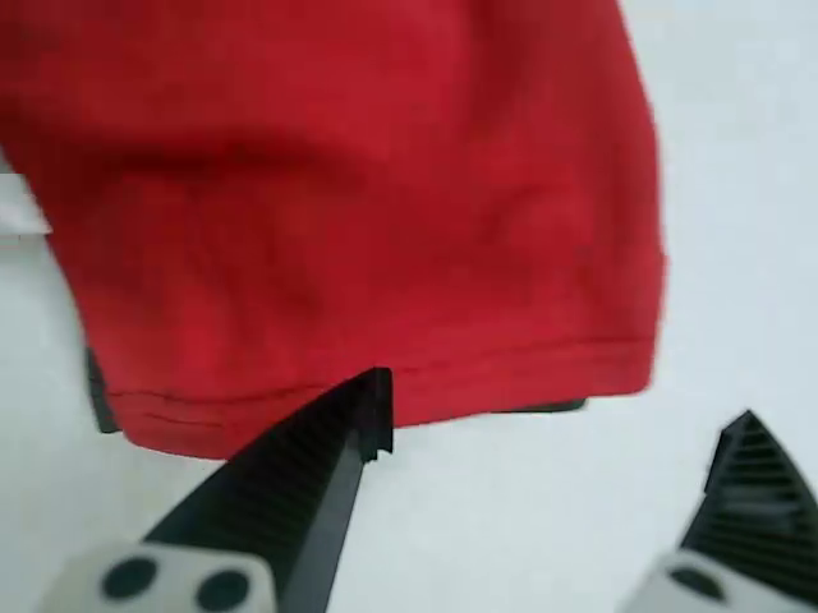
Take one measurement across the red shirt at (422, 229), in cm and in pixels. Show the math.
Physical span ≈ 15.0 cm
Endpoints: (51, 229), (660, 229)
Apparent span = 660 - 51 = 609 px
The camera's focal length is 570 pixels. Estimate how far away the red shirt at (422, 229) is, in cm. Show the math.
Depth = focal length · physical span / apparent span = 570 · 15.0 / 609 = 14.0 cm
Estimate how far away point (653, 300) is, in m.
0.149
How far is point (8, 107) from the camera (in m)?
0.122
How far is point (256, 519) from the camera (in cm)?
8.6
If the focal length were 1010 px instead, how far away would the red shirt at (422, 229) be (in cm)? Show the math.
Depth = focal length · physical span / apparent span = 1010 · 15.0 / 609 = 24.9 cm
